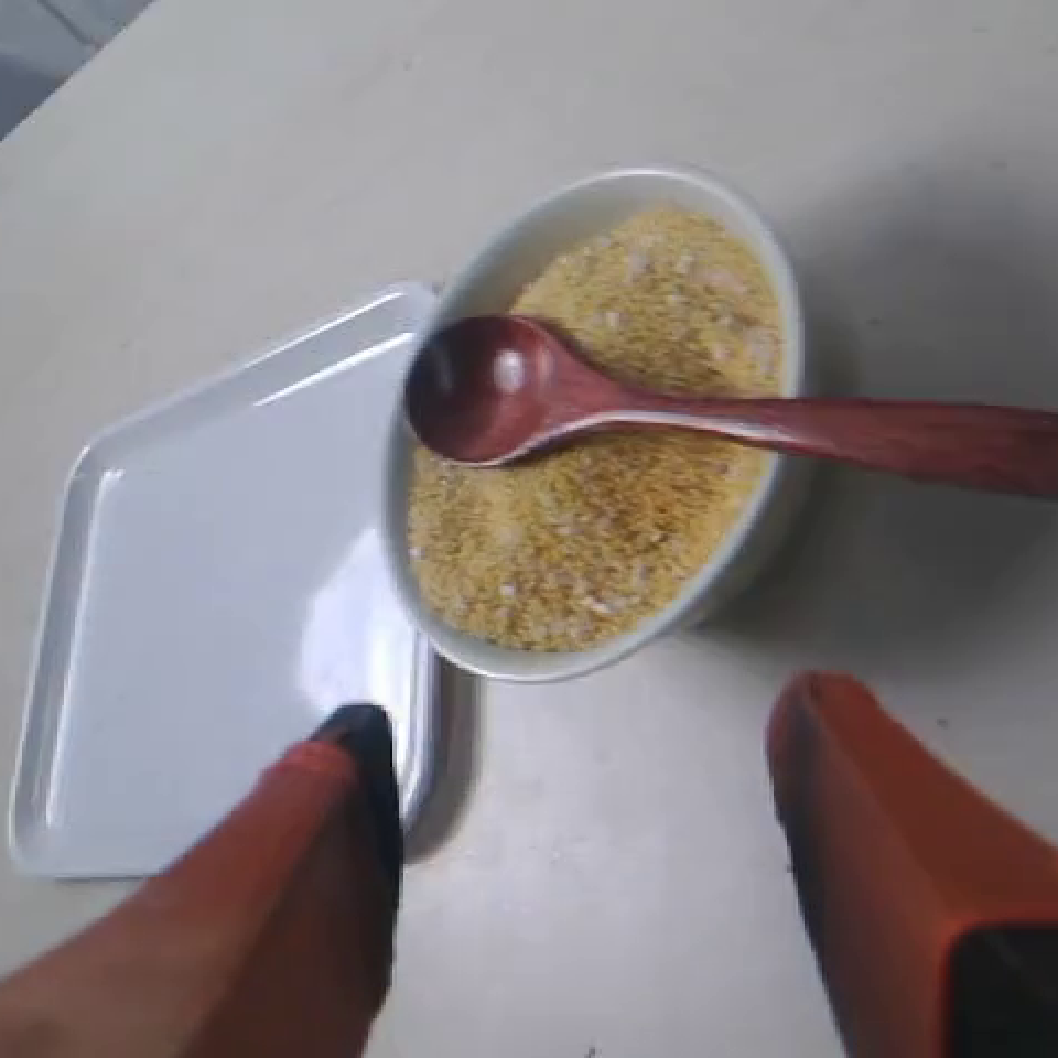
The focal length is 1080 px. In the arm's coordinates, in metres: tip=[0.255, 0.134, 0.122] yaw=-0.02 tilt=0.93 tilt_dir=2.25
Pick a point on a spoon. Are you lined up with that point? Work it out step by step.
Spoon: at (499, 391)
Spot straight below the gripper: (1014, 816)
Offset right in the picture ~ -0.095 m
Offset up in the picture ~ 0.098 m
Picture right, in the arm's axes = (cos(yaw), sin(yaw)) = (cos(-0.02), sin(-0.02)) = (1.000, -0.020)
Picture up, in the arm's axes = (-sin(yaw), cos(yaw)) = (0.020, 1.000)
Move = offset right * picture right + offset up * picture up = -0.095 * (1.000, -0.020) + 0.098 * (0.020, 1.000) = (-0.093, 0.100) m
Goal = tip + move = (0.255, 0.134) + (-0.093, 0.100) = (0.162, 0.234) m
Length of the move = sqrt((-0.093)**2 + 0.100**2) = 0.137 m
Lined up (within 0.02 m)? 0.137 >= 0.02, so no
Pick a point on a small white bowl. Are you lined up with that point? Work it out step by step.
Small white bowl: at (580, 210)
Spot straight below the gripper: (1014, 816)
Offset right in the picture ~ -0.074 m
Offset up in the picture ~ 0.144 m
Picture right, in the arm's axes = (cos(yaw), sin(yaw)) = (cos(-0.02), sin(-0.02)) = (1.000, -0.020)
Picture up, in the arm's axes = (-sin(yaw), cos(yaw)) = (0.020, 1.000)
Move = offset right * picture right + offset up * picture up = -0.074 * (1.000, -0.020) + 0.144 * (0.020, 1.000) = (-0.071, 0.145) m
Goal = tip + move = (0.255, 0.134) + (-0.071, 0.145) = (0.184, 0.279) m
Length of the move = sqrt((-0.071)**2 + 0.145**2) = 0.161 m
Lined up (within 0.02 m)? 0.161 >= 0.02, so no
